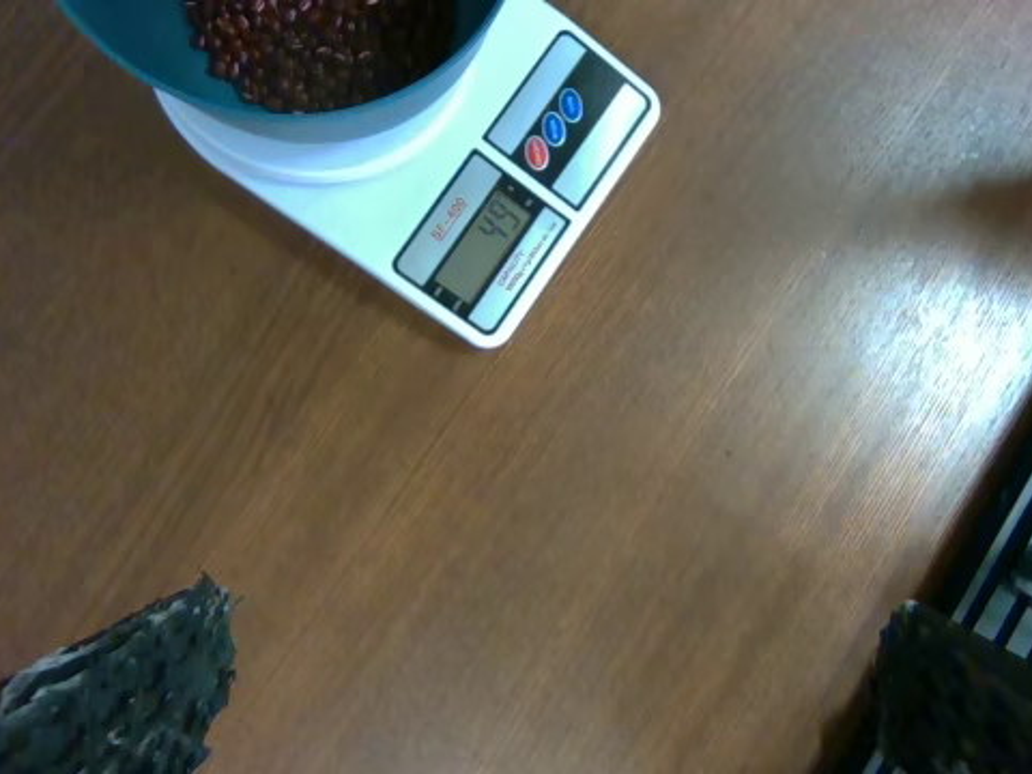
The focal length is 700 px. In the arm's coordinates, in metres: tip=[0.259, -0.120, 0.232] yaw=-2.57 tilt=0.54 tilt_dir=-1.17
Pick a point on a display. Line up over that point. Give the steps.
Display: at (486, 244)
Going straight down, the gripper lands at: (511, 494)
Gap right in the image ≈ -0.014 m
Gap up in the image ≈ 0.116 m
Image right, in the arm's axes = (cos(yaw), sin(yaw)) = (cos(-2.57), sin(-2.57)) = (-0.841, -0.541)
Image up, in the arm's axes = (-sin(yaw), cos(yaw)) = (0.541, -0.841)
Move = gap right × image right + gap up × image up = -0.014 × (-0.841, -0.541) + 0.116 × (0.541, -0.841) = (0.075, -0.090) m
Target = tip + move = (0.259, -0.120) + (0.075, -0.090) = (0.334, -0.210) m
Distance to move = √(0.075² + (-0.090)²) = 0.117 m
Lined up before the move (within 0.02 m)? 0.117 ≥ 0.02, so no
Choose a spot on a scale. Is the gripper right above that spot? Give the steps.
Scale: at (452, 201)
Going straight down, the gripper lands at: (511, 494)
Gap right in the image ≈ -0.030 m
Gap up in the image ≈ 0.135 m
Image right, in the arm's axes = (cos(yaw), sin(yaw)) = (cos(-2.57), sin(-2.57)) = (-0.841, -0.541)
Image up, in the arm's axes = (-sin(yaw), cos(yaw)) = (0.541, -0.841)
Move = gap right × image right + gap up × image up = -0.030 × (-0.841, -0.541) + 0.135 × (0.541, -0.841) = (0.098, -0.097) m
Target = tip + move = (0.259, -0.120) + (0.098, -0.097) = (0.357, -0.217) m
Distance to move = √(0.098² + (-0.097)²) = 0.138 m
Lined up (within 0.02 m)? 0.138 ≥ 0.02, so no
